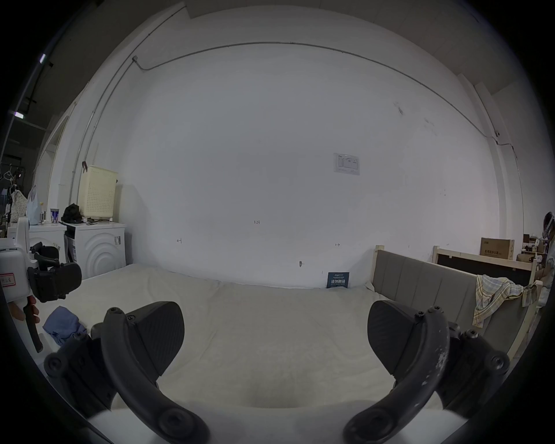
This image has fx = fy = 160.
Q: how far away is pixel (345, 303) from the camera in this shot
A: It's about 846 mm away.
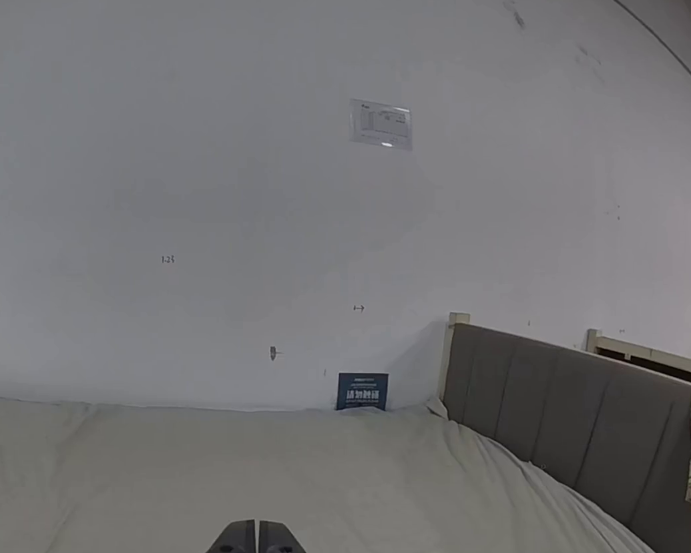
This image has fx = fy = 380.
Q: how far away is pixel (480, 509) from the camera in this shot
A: It's about 583 mm away.
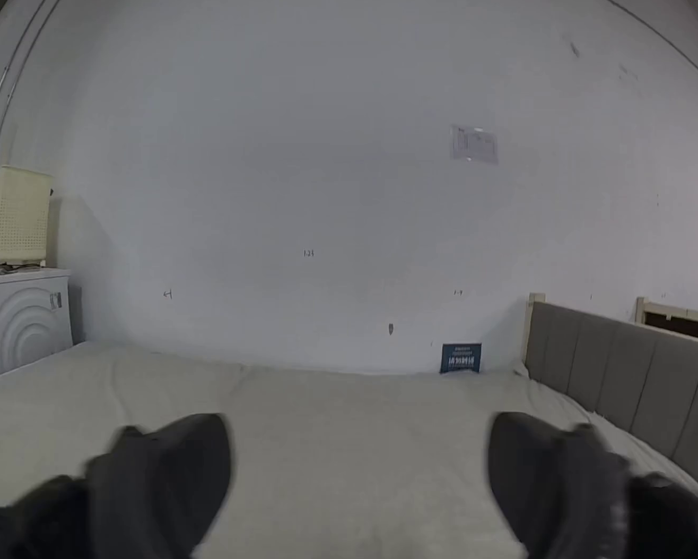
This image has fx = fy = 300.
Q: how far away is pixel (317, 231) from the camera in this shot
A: It's about 1165 mm away.
